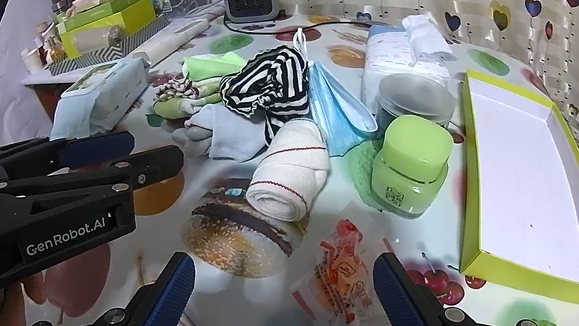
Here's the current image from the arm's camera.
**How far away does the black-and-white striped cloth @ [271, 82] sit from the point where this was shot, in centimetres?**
Around 22.8cm

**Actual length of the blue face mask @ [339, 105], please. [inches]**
Around 3.3in

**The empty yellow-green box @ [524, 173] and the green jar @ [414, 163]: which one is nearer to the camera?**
The green jar

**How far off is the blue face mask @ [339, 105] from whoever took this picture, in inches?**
Around 9.5in

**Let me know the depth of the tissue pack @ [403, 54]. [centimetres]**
Around 24.4cm

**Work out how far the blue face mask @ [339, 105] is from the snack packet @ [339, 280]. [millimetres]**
Around 151mm

